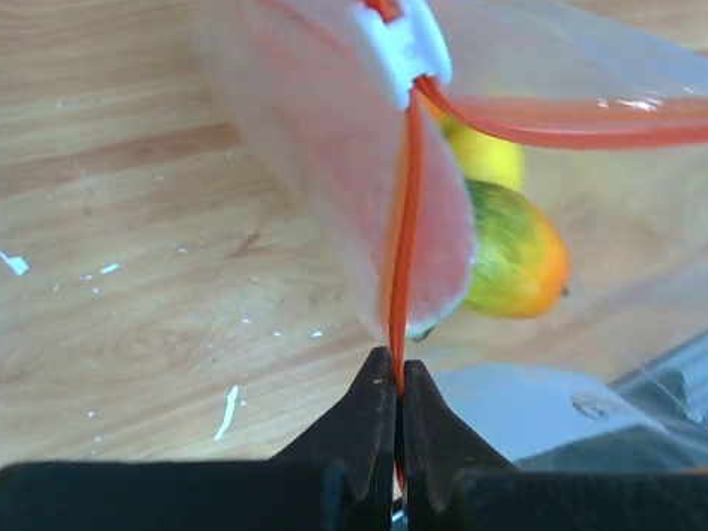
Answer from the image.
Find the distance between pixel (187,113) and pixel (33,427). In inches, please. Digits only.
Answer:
7.2
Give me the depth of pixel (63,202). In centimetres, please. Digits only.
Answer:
30.7
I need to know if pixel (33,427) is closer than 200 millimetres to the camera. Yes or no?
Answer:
no
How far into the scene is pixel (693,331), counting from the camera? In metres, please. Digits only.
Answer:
0.543
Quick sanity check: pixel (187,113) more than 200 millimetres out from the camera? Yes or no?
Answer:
yes
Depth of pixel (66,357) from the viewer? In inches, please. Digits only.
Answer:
12.4
